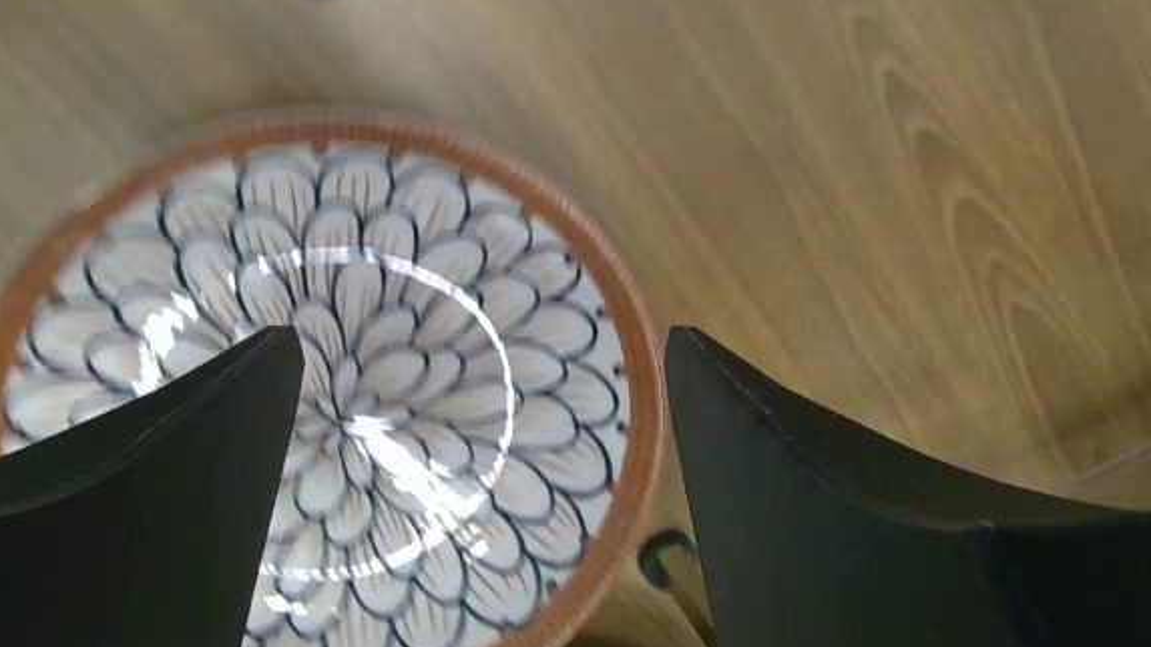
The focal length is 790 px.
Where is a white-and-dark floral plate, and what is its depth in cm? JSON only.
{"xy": [475, 453], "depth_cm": 27.2}
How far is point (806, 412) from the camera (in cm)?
9.8
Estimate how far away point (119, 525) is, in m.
0.08
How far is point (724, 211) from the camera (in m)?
0.28
